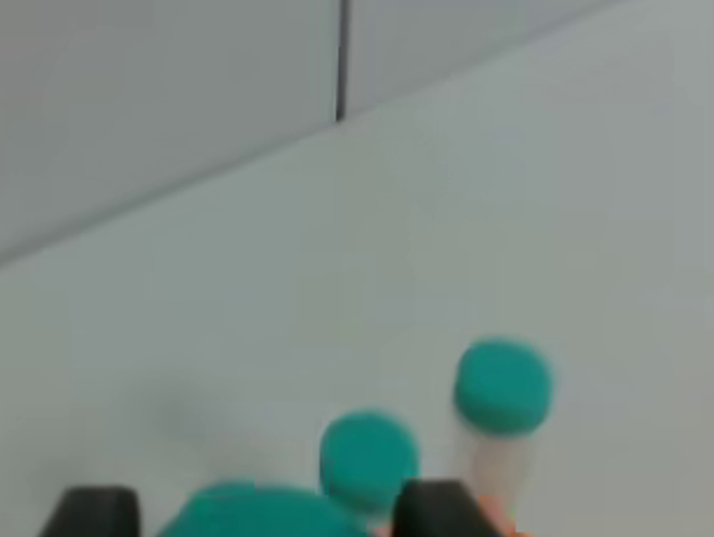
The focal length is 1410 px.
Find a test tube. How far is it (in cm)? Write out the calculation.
Position in the image: (505, 384)
Endpoints: (458, 414), (535, 439)
Apparent size = sqrt((535 - 458)^2 + (439 - 414)^2) = 81 px
Real size: about 1.8 cm
Depth = focal length * real size / apparent size = 1410 * 1.8 / 81 = 31.3 cm
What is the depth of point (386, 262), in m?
0.517
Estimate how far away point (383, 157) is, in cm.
56.3
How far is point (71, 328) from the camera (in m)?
0.490
